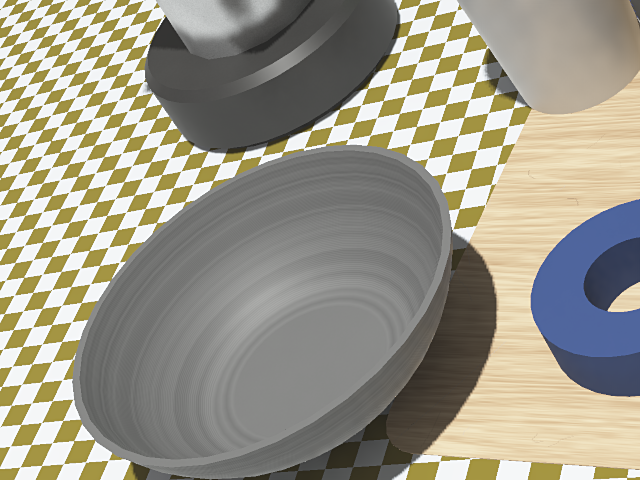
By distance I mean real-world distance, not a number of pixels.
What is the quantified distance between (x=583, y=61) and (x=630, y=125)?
2.9 cm

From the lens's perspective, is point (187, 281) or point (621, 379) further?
point (187, 281)

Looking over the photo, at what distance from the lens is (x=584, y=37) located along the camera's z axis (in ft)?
1.89

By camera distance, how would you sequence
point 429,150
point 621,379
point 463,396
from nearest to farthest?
point 621,379 → point 463,396 → point 429,150

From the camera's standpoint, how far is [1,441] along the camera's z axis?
24.57 inches

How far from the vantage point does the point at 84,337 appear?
22.32 inches

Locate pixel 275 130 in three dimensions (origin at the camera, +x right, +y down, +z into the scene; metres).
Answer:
(-0.019, -0.047, 0.678)

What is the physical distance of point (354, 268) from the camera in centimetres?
58.2

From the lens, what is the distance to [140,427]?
1.801 feet

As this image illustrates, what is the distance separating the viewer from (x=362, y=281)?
22.80 inches

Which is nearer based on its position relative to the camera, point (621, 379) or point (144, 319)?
point (621, 379)

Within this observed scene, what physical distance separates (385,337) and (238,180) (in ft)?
0.29

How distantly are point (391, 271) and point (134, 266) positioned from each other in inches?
3.79

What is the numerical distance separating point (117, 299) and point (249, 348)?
52 mm

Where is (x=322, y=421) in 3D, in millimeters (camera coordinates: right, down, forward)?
(1, 55, 481)

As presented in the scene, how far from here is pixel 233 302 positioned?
595 mm

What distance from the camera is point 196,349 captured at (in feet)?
1.92
